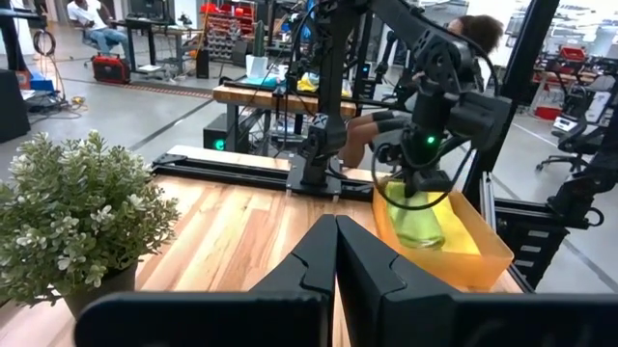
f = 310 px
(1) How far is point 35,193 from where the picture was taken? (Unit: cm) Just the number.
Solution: 27.2
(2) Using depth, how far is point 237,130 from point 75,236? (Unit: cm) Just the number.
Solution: 185.7
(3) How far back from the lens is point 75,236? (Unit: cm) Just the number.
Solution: 27.9
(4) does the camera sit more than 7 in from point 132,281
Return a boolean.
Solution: true
